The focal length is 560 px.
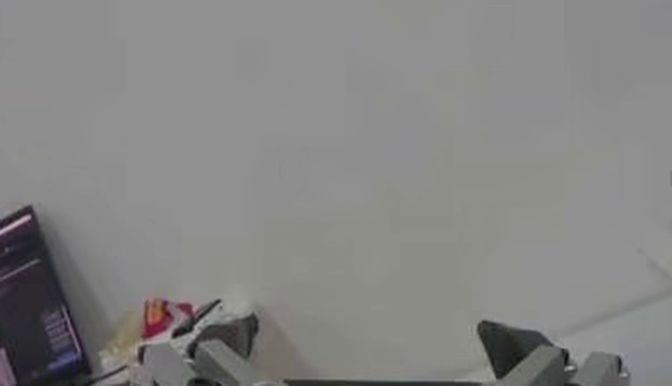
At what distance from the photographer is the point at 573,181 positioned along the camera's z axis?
65.7 cm

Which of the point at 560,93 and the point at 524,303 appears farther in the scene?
the point at 524,303

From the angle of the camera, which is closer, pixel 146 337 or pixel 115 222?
pixel 146 337

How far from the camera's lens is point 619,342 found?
62.4 centimetres

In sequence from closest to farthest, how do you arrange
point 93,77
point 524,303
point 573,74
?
point 573,74, point 524,303, point 93,77

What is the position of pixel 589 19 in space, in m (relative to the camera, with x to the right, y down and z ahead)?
(0.284, -0.194, 0.620)

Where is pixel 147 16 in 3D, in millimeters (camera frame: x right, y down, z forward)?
(-239, -225, 718)

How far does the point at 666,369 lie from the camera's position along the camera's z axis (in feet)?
1.802

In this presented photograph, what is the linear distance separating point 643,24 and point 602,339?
35.9 cm

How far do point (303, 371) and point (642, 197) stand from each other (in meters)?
0.481

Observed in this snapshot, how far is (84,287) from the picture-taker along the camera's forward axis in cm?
80.8

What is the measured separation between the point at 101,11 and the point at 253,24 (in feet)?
0.679

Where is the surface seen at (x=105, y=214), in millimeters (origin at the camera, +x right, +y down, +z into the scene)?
(-318, 29, 782)

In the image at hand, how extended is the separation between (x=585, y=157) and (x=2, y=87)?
769mm

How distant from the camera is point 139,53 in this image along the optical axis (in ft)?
2.392

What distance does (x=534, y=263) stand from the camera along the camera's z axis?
26.93 inches

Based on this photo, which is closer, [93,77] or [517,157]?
[517,157]

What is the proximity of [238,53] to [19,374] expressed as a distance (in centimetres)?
54.9

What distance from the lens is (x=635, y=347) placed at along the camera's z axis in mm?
606

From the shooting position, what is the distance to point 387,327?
733 millimetres

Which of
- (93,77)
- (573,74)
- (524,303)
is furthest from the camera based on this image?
(93,77)

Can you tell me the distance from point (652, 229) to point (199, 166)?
56.5 cm

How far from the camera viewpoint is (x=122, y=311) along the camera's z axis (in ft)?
2.638
